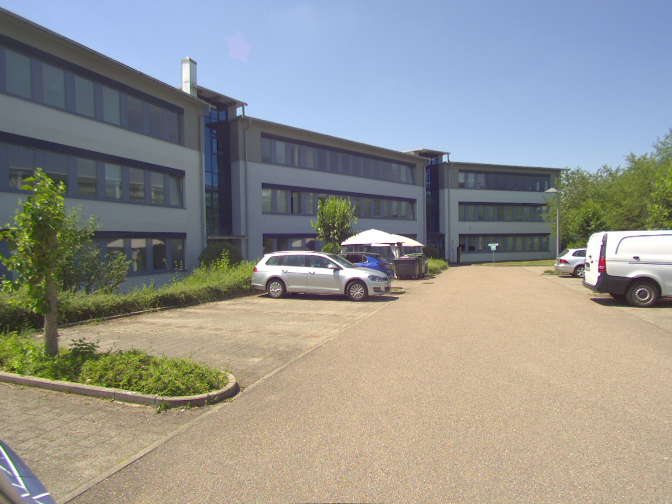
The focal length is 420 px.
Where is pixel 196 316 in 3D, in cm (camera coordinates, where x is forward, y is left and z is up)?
(953, 317, -142)

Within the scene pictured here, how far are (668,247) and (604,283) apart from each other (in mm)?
1608

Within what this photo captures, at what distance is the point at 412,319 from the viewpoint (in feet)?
29.4

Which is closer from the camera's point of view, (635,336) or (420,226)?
(635,336)

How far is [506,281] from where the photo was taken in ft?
61.7

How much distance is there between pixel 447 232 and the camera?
41.8 metres

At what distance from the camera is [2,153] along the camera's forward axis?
47.0 ft

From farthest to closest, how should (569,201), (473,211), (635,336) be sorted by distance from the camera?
(473,211)
(569,201)
(635,336)

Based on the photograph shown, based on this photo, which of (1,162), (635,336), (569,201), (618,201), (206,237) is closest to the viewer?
(635,336)

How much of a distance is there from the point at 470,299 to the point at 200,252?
15961 millimetres

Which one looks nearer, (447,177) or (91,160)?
(91,160)

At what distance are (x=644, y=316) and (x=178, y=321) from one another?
9.79m

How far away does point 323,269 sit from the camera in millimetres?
12825

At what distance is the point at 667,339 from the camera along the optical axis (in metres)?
6.48

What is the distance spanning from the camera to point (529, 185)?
45.6 m

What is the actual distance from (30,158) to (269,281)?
32.8ft

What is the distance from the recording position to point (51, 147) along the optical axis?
51.7ft

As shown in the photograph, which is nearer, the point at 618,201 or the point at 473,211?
the point at 618,201

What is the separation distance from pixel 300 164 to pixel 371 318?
71.6 ft

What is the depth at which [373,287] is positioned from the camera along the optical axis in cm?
1227

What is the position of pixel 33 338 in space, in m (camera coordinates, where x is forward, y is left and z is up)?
(7.07, 5.07, -1.40)

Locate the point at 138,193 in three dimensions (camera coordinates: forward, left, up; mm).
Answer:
(21474, 10067, 2918)

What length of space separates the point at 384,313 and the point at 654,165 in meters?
31.6
